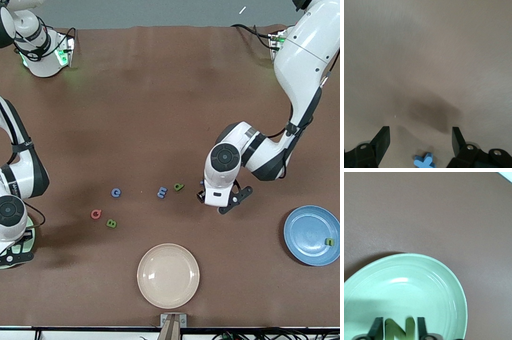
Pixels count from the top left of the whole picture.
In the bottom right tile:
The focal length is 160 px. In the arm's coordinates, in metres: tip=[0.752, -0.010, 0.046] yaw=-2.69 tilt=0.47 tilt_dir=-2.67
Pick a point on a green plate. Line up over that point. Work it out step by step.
Green plate: at (401, 278)
Spot straight below the gripper: (400, 325)
Error right in the image ≈ 0.020 m
Error up in the image ≈ 0.040 m
Image right, in the arm's axes = (cos(yaw), sin(yaw)) = (cos(-2.69), sin(-2.69)) = (-0.900, -0.436)
Image up, in the arm's axes = (-sin(yaw), cos(yaw)) = (0.436, -0.900)
Move = error right * image right + error up * image up = 0.020 * (-0.900, -0.436) + 0.040 * (0.436, -0.900) = (-0.001, -0.045) m
New position = tip + move = (0.752, -0.010) + (-0.001, -0.045) = (0.751, -0.055) m
Distance to move = sqrt((-0.001)^2 + (-0.045)^2) = 0.045 m
Lined up already (within 0.02 m)? 0.045 >= 0.02, so no
